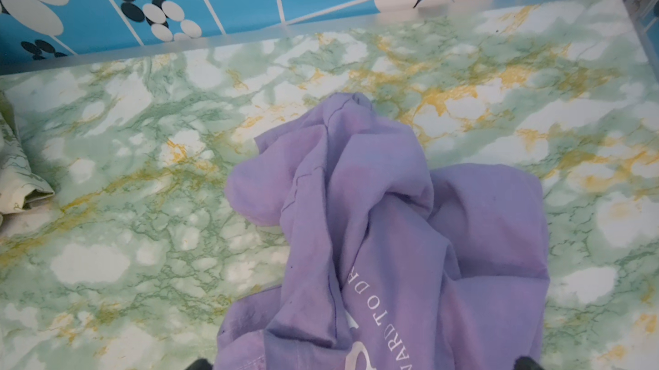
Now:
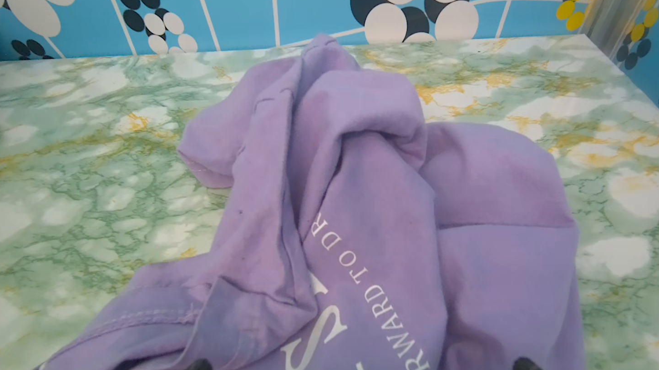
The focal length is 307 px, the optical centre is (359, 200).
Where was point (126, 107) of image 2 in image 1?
[161, 131]
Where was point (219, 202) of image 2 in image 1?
[268, 240]
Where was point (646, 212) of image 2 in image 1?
[623, 241]
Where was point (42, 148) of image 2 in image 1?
[107, 185]
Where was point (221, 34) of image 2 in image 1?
[223, 16]
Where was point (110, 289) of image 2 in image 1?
[209, 320]
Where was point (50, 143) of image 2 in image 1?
[111, 179]
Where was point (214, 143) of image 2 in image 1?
[258, 204]
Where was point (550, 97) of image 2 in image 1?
[563, 100]
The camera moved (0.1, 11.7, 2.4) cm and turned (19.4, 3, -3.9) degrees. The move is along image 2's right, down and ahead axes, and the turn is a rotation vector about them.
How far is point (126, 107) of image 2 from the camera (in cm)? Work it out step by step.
Match in image 1: (161, 131)
Lens distortion: small
Corrected for the turn = (161, 131) rotated by (-19.4, -3, 3.9) degrees = (145, 222)
Shift in y = 222 - 107 = 115 px
Pixels from centre = 222 - 200 = 22 px
Depth = (focal length · move down - pixels from centre · move ahead) / shift = (307 · 11.7 - 22 · 2.4) / 115 = (3591.9 - 52.8) / 115 = 3539.1 / 115 = 30.8 cm
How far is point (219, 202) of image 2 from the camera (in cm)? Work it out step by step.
Match in image 1: (268, 240)
Lens distortion: small
Corrected for the turn = (268, 240) rotated by (-19.4, -3, 3.9) degrees = (232, 349)
Shift in y = 349 - 202 = 147 px
Pixels from centre = 349 - 200 = 149 px
Depth = (focal length · move down - pixels from centre · move ahead) / shift = (307 · 11.7 - 149 · 2.4) / 147 = (3591.9 - 357.6) / 147 = 3234.3 / 147 = 22.0 cm
